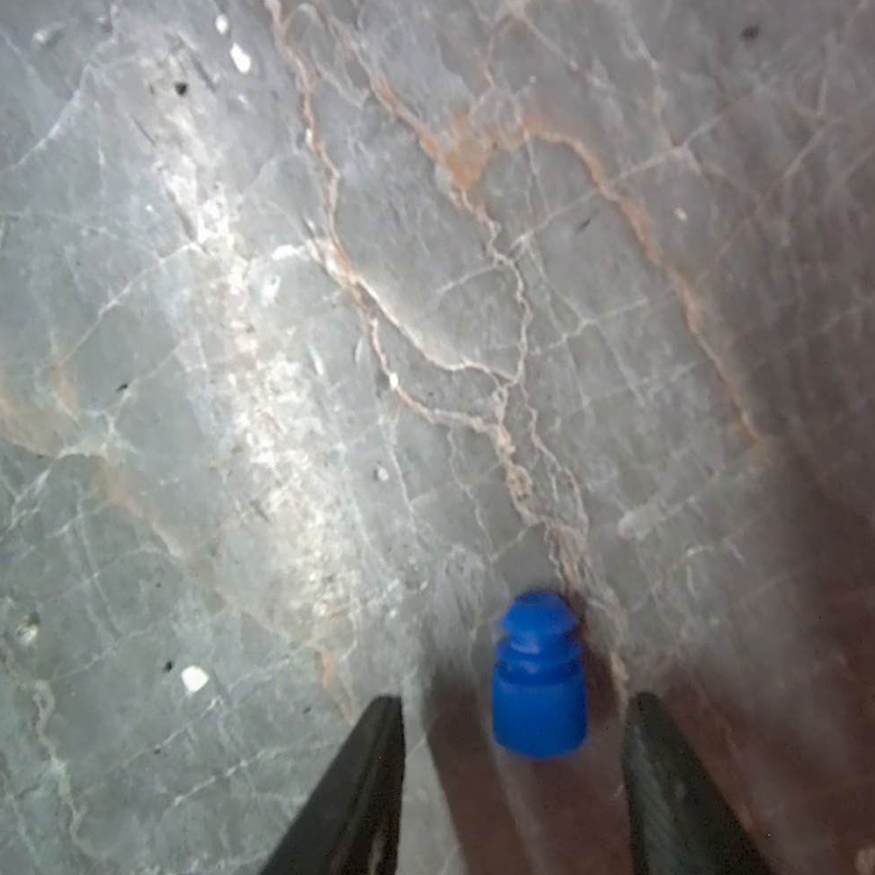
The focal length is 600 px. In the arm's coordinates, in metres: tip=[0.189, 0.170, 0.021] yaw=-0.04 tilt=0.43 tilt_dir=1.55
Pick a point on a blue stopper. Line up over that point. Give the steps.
Blue stopper: at (541, 677)
Where the gripper would land: (509, 743)
Error right in the image ≈ 0.005 m
Error up in the image ≈ 0.010 m
Image right, in the arm's axes = (cos(yaw), sin(yaw)) = (cos(-0.04), sin(-0.04)) = (0.999, -0.040)
Image up, in the arm's axes = (-sin(yaw), cos(yaw)) = (0.040, 0.999)
Move = error right · image right + error up · image up = 0.005 · (0.999, -0.040) + 0.010 · (0.040, 0.999) = (0.005, 0.010) m
New position = tip + move = (0.189, 0.170) + (0.005, 0.010) = (0.194, 0.180) m
Length of the move = √(0.005² + 0.010²) = 0.011 m
Already lined up (within 0.02 m)? 0.011 < 0.02, so yes
